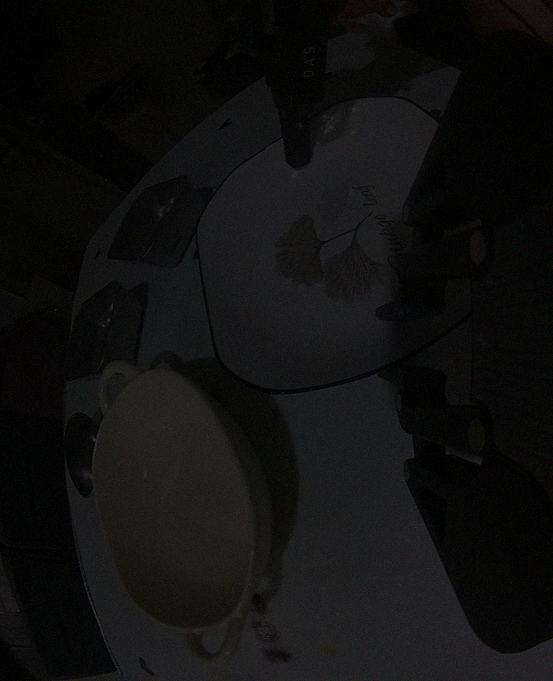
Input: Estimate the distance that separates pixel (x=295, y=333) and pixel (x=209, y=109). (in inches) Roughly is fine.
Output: ~90 inches
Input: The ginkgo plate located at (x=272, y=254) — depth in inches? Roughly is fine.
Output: ~8 inches
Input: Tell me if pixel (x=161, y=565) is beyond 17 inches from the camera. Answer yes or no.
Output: no
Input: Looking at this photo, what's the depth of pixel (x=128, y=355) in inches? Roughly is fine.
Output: ~12 inches
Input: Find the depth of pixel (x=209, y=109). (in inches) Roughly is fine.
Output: ~66 inches
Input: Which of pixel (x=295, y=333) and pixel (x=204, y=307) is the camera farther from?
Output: pixel (x=204, y=307)
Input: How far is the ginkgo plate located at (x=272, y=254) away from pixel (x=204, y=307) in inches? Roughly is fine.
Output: ~4 inches
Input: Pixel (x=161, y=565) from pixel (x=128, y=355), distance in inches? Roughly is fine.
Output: ~9 inches
